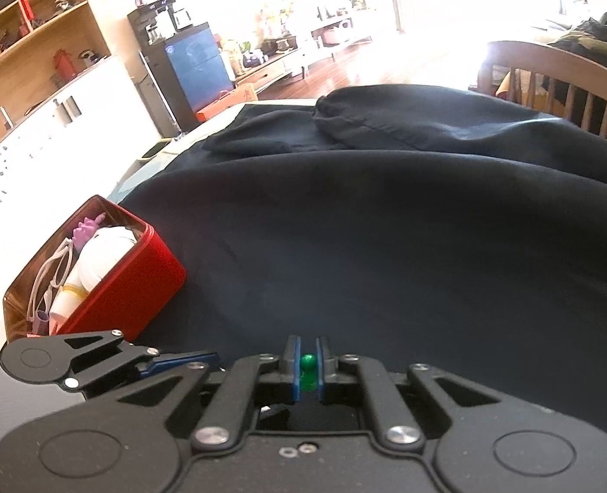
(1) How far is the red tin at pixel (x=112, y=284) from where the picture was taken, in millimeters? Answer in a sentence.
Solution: Relative to the camera, the red tin at pixel (x=112, y=284) sits at a depth of 213 mm.
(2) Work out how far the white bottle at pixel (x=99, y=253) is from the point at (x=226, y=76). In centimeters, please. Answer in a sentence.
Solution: Measured point to point, the white bottle at pixel (x=99, y=253) and the point at (x=226, y=76) are 232.4 cm apart.
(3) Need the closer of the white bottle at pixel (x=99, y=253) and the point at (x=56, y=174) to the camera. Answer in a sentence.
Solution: For the white bottle at pixel (x=99, y=253) versus the point at (x=56, y=174), closer to the camera is the white bottle at pixel (x=99, y=253).
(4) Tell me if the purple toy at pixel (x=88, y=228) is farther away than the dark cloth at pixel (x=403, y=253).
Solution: Yes.
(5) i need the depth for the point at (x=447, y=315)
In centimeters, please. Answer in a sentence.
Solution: Looking through the camera, the point at (x=447, y=315) is about 18.9 cm away.
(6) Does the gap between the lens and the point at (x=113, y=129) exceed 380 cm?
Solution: No.
